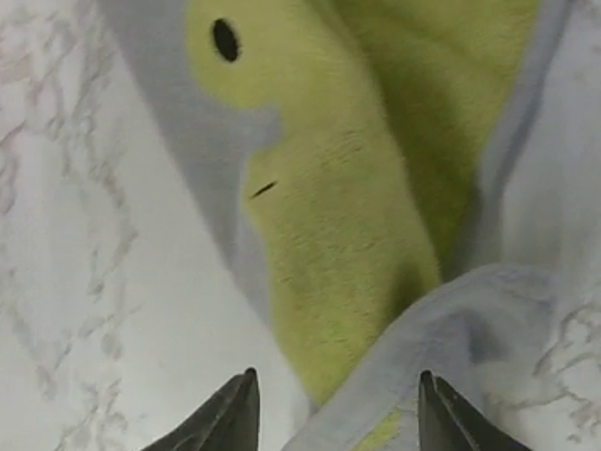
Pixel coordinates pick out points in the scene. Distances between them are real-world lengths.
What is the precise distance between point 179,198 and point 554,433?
0.175m

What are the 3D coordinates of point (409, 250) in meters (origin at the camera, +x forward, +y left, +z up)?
(0.192, -0.032, -0.008)

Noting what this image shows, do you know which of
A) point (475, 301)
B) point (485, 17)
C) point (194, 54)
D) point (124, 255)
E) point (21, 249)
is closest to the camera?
point (475, 301)

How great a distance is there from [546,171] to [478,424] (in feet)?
0.398

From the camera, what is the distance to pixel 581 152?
0.655ft

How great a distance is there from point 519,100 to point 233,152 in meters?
0.106

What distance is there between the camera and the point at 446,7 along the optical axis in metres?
0.209

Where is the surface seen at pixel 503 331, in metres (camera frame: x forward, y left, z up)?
(0.198, -0.063, -0.033)

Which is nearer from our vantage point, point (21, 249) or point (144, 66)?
point (144, 66)

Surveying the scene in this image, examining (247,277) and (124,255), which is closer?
(247,277)

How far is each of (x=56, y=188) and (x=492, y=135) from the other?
0.208 m

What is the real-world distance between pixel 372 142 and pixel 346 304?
47mm

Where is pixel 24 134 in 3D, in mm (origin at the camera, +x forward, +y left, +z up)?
(325, 129, 42)

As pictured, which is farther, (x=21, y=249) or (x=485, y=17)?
(x=21, y=249)

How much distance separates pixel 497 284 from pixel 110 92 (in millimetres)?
190

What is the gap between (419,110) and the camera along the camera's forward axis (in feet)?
0.713

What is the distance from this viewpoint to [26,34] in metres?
0.310

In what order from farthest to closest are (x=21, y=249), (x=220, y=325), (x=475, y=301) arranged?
(x=21, y=249), (x=220, y=325), (x=475, y=301)

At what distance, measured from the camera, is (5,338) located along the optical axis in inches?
14.50

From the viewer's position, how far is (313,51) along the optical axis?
0.202 metres

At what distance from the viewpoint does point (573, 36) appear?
0.195 meters

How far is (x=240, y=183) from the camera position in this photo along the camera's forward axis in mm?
260

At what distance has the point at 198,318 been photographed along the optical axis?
293 mm
